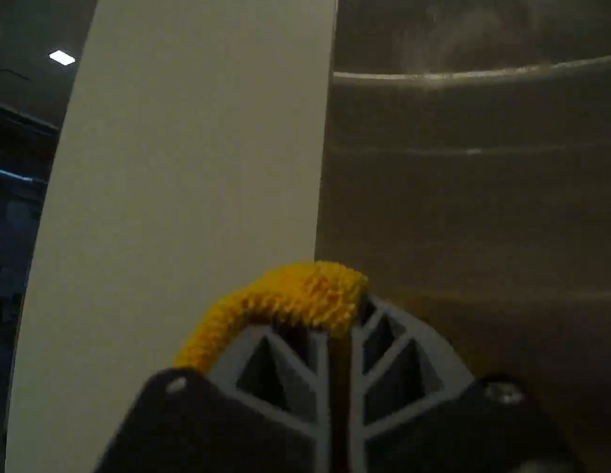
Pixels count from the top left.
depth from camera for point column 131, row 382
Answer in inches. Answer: 10.8 in
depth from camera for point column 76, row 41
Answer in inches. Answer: 101.9 in
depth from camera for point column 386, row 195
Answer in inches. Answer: 6.3 in
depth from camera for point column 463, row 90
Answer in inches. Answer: 6.0 in
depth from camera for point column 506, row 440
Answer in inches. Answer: 2.5 in
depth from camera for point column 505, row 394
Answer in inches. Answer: 2.9 in
